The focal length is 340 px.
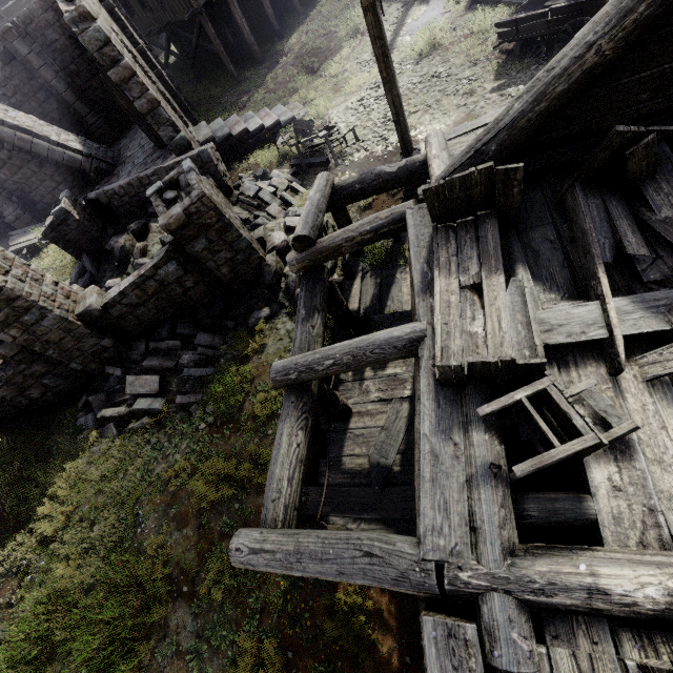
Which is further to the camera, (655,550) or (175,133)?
(175,133)

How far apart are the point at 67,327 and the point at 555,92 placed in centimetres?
1063

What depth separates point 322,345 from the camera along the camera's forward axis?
571 centimetres

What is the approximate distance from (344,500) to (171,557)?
12.3ft

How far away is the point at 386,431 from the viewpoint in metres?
6.47

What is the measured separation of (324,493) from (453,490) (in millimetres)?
3514

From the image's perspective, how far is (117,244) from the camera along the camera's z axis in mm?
10992

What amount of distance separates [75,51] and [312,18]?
48.5 ft

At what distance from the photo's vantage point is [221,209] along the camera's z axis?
8.13 meters

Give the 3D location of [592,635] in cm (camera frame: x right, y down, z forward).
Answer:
(171, 200, 225)

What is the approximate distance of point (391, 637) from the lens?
17.2 feet

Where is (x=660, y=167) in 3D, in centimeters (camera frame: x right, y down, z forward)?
(345, -179, 358)

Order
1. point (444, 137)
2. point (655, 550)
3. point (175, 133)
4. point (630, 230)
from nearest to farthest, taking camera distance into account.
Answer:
point (655, 550) < point (630, 230) < point (444, 137) < point (175, 133)

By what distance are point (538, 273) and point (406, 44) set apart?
55.7 ft

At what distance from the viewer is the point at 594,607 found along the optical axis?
2234 millimetres

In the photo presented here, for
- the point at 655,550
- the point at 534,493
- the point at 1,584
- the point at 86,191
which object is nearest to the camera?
the point at 655,550

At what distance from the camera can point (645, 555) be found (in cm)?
230

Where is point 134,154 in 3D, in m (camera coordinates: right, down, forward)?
(-10.76, -9.70, 17.89)

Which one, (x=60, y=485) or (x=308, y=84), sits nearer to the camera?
(x=60, y=485)

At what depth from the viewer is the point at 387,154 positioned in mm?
11695

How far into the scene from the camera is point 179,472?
7637 millimetres

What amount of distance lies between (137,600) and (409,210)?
8.58 metres

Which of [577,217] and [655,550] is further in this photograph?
[577,217]
